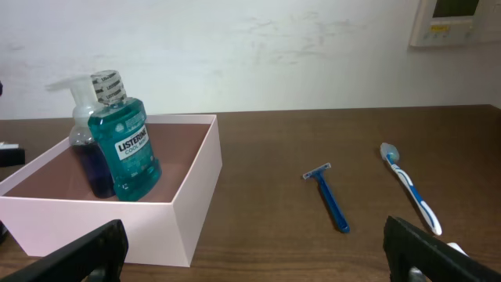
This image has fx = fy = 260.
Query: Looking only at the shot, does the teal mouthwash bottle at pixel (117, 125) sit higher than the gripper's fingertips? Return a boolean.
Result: true
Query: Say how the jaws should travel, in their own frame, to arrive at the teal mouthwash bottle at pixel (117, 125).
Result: left: 157 millimetres, then down: 39 millimetres, then forward: 208 millimetres
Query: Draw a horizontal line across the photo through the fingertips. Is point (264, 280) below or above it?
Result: below
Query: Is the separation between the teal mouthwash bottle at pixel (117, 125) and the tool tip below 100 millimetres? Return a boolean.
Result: false
